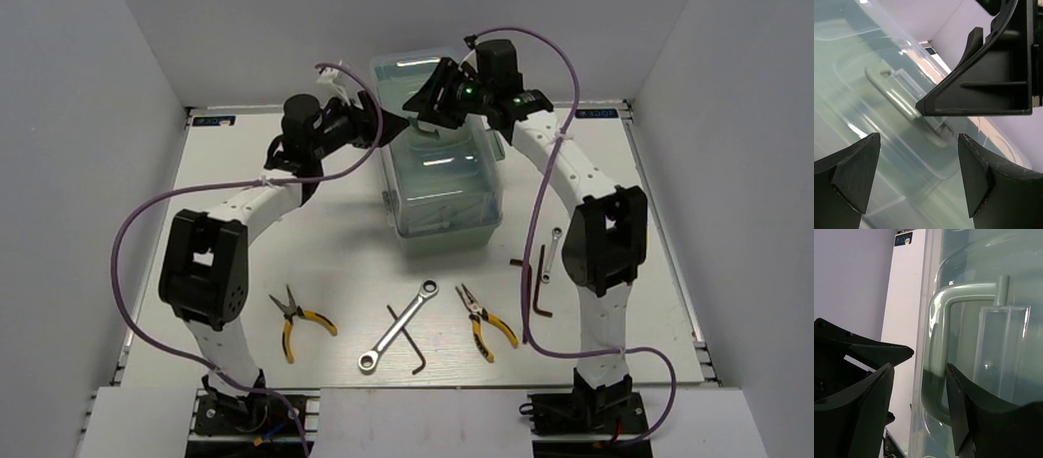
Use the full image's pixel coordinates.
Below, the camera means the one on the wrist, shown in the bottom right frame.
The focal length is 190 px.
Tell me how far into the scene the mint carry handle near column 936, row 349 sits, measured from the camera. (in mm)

151 millimetres

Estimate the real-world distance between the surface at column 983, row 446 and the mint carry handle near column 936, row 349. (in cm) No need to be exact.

10 centimetres

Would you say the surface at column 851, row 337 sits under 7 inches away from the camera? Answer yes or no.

No

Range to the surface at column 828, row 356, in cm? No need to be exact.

21 centimetres

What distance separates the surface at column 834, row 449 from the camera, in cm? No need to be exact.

6 centimetres

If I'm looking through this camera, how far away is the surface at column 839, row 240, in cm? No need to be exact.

59 centimetres

